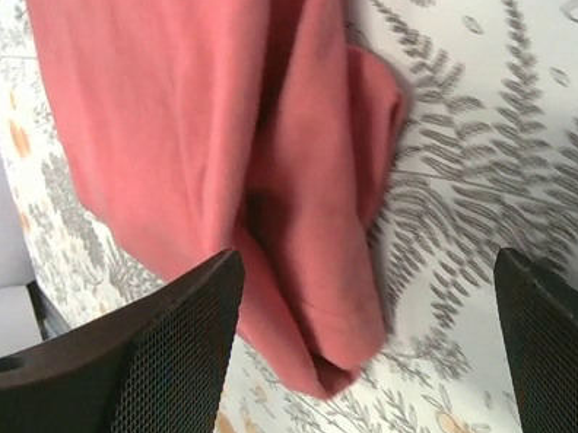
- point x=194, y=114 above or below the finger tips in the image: above
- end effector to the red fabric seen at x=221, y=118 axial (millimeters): 45
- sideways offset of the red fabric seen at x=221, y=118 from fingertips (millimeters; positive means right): -44
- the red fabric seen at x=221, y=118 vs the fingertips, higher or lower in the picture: higher
